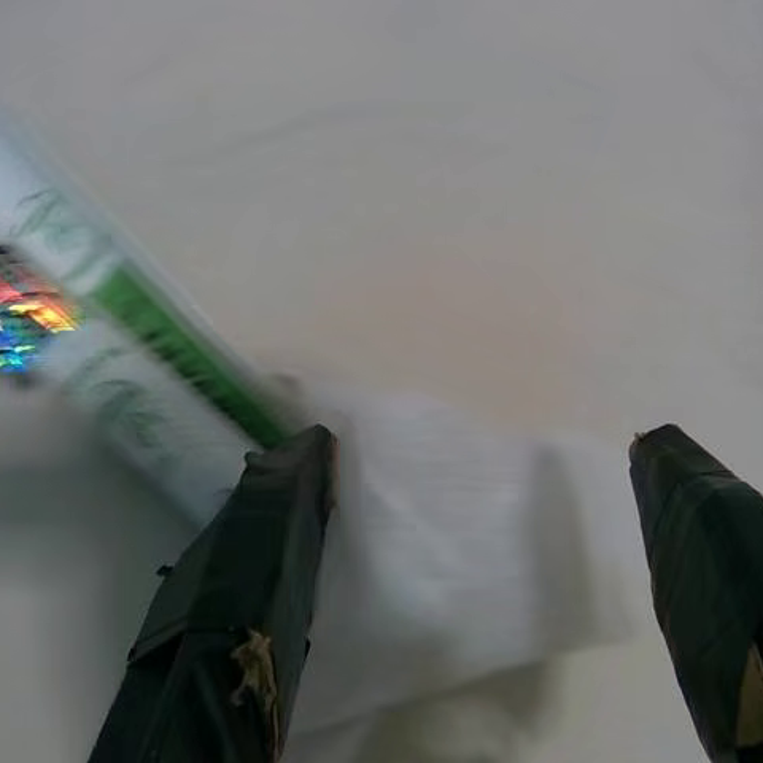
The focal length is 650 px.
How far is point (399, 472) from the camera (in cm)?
11.7
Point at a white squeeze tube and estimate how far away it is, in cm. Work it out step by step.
Location: (43, 293)
Opposite edges: (25, 378), (142, 255)
Size in the image = √((142 − 25)² + (378 − 255)²) = 170 px
Physical size ≈ 3.0 cm
Distance from the camera = focal length × physical size / size in the image = 650 × 3.0 / 170 = 11.5 cm
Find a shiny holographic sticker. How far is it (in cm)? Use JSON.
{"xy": [0, 310], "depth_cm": 10.8}
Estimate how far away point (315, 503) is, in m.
0.09
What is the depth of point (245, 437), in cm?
11.3
